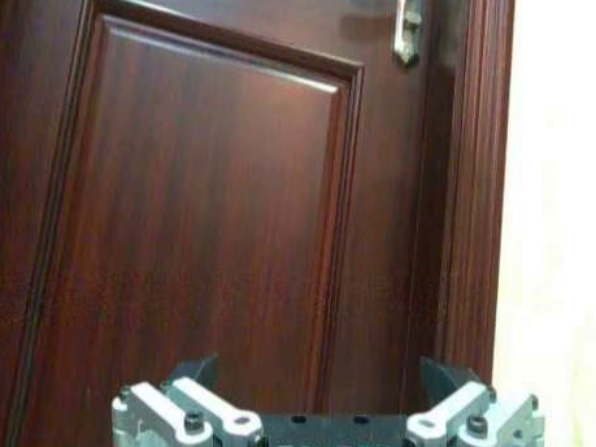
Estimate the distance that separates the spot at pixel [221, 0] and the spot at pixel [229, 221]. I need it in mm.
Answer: Approx. 268 millimeters.
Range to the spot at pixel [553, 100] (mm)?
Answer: Approx. 638 millimeters.
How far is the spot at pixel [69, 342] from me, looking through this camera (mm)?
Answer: Approx. 598 millimeters.
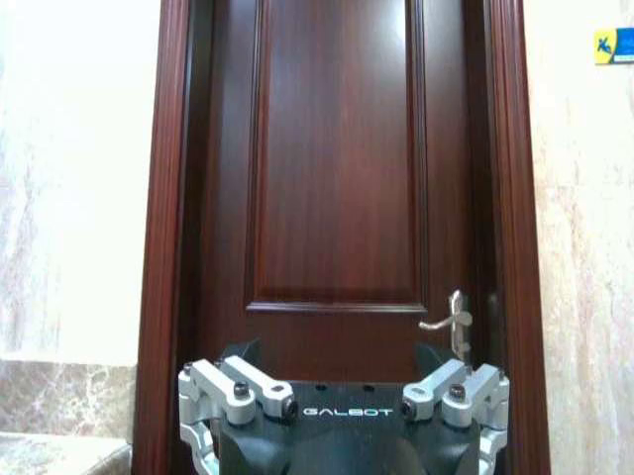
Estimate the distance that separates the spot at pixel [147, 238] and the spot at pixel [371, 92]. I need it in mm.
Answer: Approx. 612 millimeters.
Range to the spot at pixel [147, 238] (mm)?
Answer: Approx. 717 millimeters.
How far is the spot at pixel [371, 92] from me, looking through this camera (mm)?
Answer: Approx. 846 millimeters.
